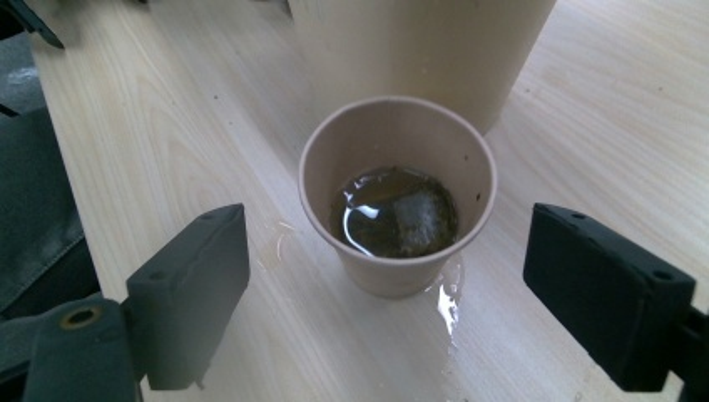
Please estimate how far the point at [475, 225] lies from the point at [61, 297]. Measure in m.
around 0.418 metres
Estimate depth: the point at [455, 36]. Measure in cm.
around 15.3 centimetres
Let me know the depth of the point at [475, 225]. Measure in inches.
around 5.0 inches
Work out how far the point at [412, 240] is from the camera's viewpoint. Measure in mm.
around 165 millimetres
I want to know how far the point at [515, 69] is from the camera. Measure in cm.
around 19.9 centimetres
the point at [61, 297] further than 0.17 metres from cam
yes
